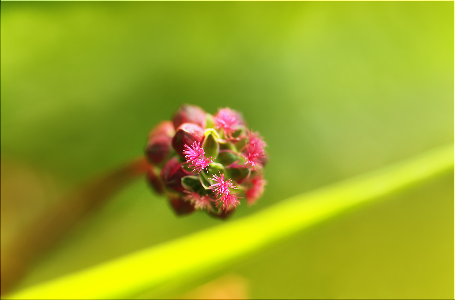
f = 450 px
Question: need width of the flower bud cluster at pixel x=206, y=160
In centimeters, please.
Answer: About 1.1 centimeters, judging by the image.

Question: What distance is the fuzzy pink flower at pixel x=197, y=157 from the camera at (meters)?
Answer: Its depth is about 0.035 meters.

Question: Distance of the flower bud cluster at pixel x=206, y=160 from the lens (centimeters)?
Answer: 3.5 centimeters from the camera.

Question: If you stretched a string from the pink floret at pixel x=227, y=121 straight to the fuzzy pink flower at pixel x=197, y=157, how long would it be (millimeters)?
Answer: roughly 5 millimeters

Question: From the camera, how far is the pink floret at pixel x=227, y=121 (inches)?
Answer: Somewhere near 1.5 inches.

